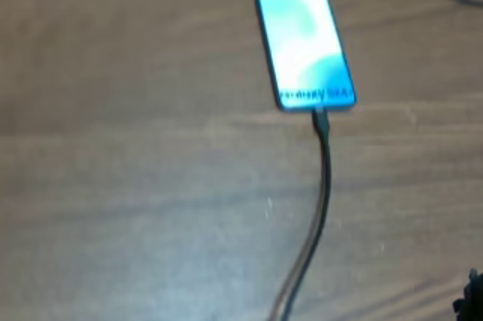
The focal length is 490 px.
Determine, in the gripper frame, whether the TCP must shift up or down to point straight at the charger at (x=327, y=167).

Down

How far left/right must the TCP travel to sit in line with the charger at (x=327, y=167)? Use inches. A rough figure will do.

Right 4 inches

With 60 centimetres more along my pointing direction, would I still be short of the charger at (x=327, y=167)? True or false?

False

